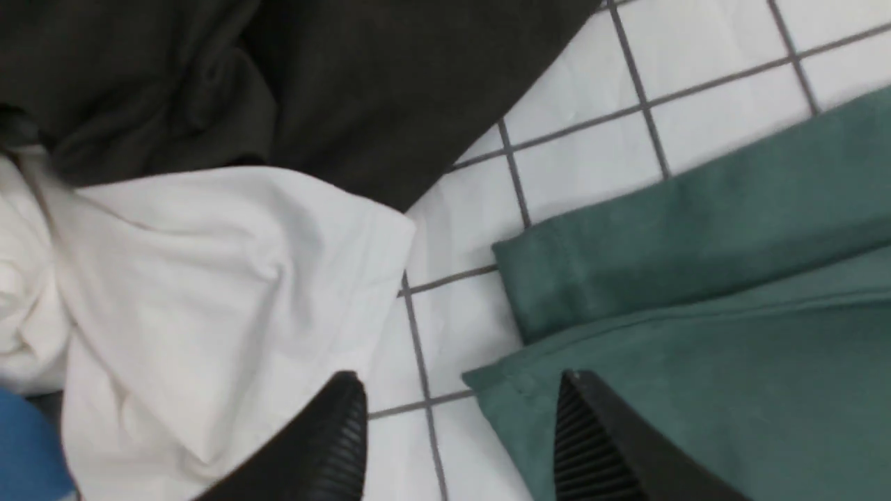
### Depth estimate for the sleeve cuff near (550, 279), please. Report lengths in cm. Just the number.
20.6

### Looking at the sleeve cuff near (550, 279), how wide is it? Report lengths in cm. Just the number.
2.2

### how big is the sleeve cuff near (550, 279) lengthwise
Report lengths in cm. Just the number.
3.4

